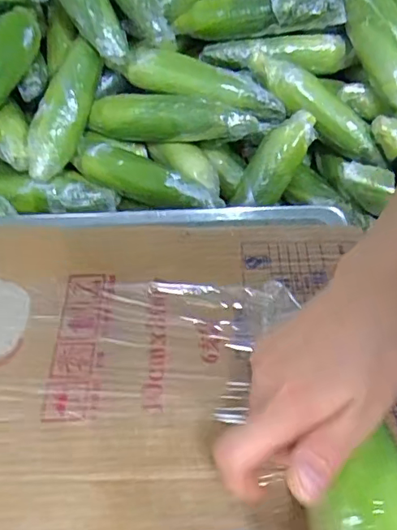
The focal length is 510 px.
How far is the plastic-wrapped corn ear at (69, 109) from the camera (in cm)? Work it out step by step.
Opposite edges: (91, 46), (34, 179)
Real size ~ 18.2 cm
Size in pixels = sqrt((91 - 34)**2 + (179 - 46)**2) = 145 px
Depth = focal length * real size / size in pixels = 510 * 18.2 / 145 = 64.0 cm
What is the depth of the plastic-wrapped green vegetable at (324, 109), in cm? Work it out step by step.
Opposite edges: (256, 53), (380, 166)
Real size ~ 22.7 cm
Size in pixels = sqrt((380 - 256)**2 + (166 - 53)**2) = 168 px
Depth = focal length * real size / size in pixels = 510 * 22.7 / 168 = 68.9 cm
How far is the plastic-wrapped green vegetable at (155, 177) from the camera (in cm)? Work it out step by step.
Opposite edges: (79, 147), (222, 206)
Real size ~ 19.9 cm
Size in pixels = sqrt((222 - 79)**2 + (206 - 147)**2) = 155 px
Depth = focal length * real size / size in pixels = 510 * 19.9 / 155 = 65.5 cm
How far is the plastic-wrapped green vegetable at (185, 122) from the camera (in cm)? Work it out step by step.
Opposite edges: (88, 118), (261, 125)
Real size ~ 23.0 cm
Size in pixels = sqrt((261 - 88)**2 + (125 - 118)**2) = 173 px
Depth = focal length * real size / size in pixels = 510 * 23.0 / 173 = 67.8 cm
